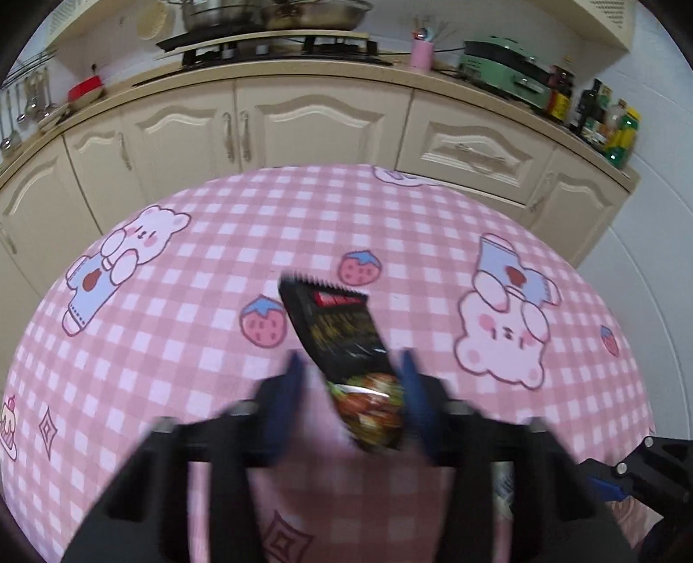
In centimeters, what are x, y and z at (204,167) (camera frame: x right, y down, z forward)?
(-39.3, -32.0, 63.1)

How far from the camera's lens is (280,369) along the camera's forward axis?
0.399ft

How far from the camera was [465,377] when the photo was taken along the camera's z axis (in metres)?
0.13

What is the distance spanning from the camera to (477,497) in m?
0.04

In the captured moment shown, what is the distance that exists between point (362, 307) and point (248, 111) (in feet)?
2.02

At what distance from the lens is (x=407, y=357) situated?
11.2 centimetres

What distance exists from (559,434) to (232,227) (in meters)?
0.26

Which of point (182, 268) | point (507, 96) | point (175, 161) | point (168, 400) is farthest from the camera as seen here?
point (175, 161)

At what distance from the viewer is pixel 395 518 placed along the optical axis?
0.08 meters

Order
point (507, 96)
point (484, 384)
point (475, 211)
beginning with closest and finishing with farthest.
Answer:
point (484, 384) → point (475, 211) → point (507, 96)

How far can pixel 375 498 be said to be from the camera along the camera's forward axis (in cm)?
8.6

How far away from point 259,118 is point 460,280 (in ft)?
1.97

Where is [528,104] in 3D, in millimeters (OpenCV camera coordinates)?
(511, -507, 512)

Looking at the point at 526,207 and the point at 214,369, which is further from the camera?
the point at 526,207

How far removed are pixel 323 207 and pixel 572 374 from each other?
0.733 feet

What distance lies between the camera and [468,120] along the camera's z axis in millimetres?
496

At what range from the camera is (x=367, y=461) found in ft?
0.32

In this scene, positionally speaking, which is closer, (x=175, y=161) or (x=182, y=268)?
(x=182, y=268)

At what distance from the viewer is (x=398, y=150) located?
58.3cm

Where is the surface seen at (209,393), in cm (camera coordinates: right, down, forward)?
(-6.5, 5.3, 10.9)

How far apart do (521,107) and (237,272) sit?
0.73m

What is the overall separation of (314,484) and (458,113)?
2.188 ft

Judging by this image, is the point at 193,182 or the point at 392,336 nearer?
the point at 392,336
